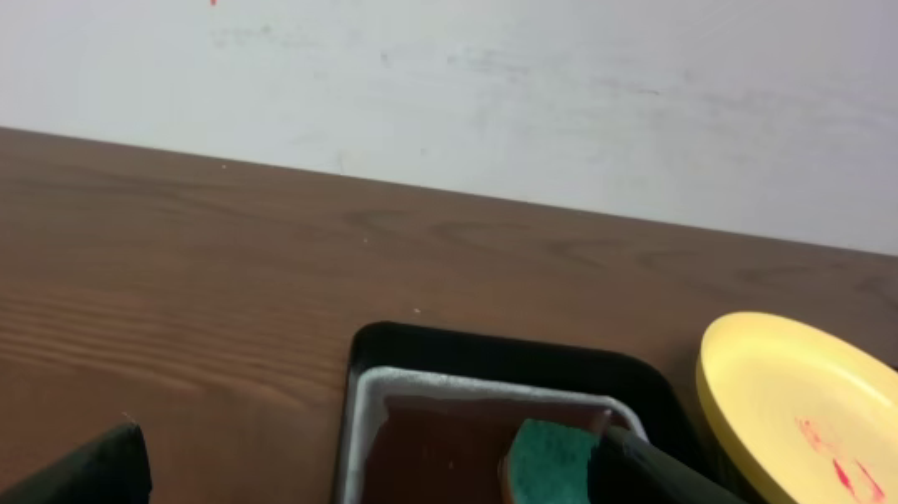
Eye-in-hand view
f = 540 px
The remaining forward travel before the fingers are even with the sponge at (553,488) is 12.1 cm.
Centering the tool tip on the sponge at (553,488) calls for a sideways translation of 9.1 cm right.
